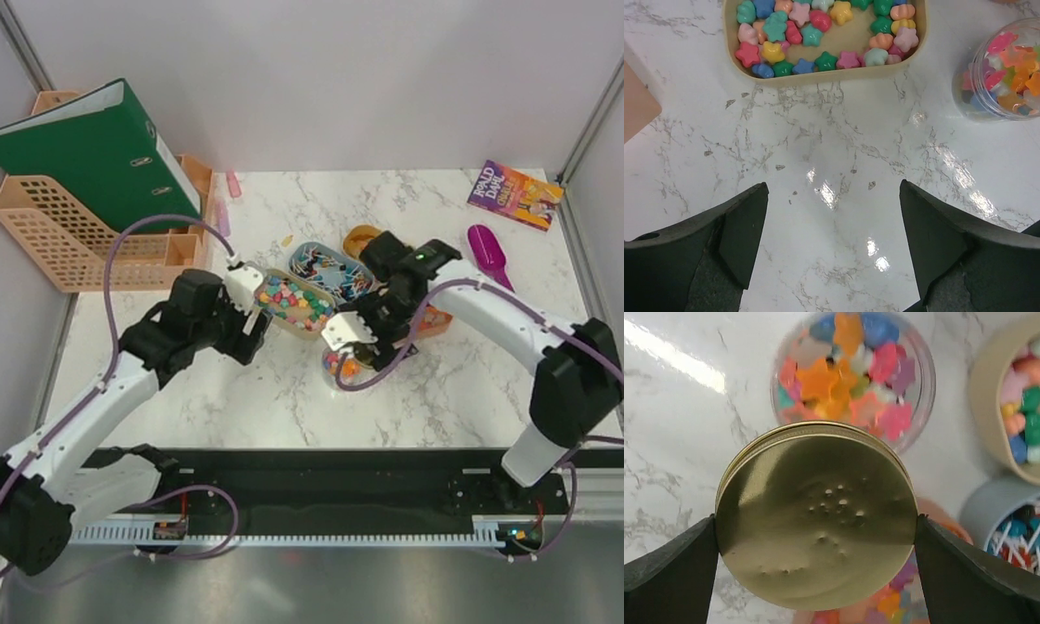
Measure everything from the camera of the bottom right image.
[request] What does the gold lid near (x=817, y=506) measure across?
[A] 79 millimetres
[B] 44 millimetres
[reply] [A]
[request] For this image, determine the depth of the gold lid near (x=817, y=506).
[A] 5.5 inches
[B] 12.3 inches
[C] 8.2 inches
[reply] [A]
